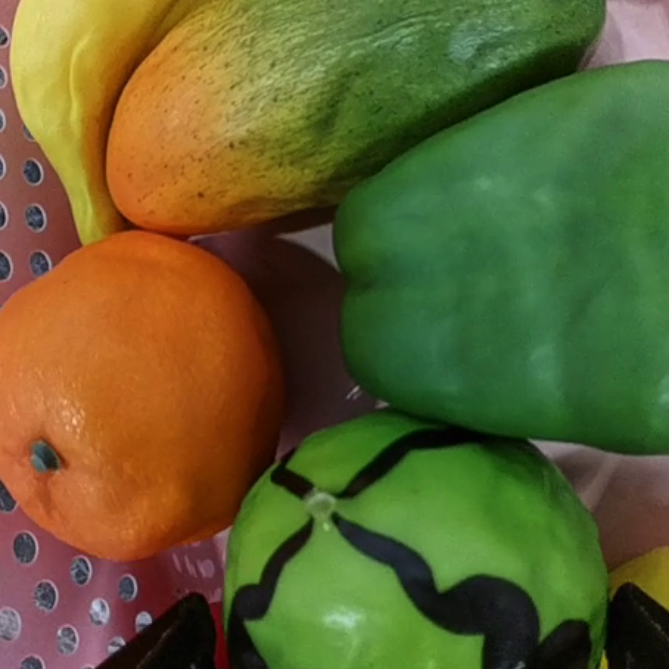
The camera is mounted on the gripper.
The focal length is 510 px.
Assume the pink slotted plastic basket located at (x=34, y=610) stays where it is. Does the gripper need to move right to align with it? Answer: No
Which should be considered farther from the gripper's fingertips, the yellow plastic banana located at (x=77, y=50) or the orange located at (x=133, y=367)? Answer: The yellow plastic banana
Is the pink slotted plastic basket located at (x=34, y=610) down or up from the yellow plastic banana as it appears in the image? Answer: Down
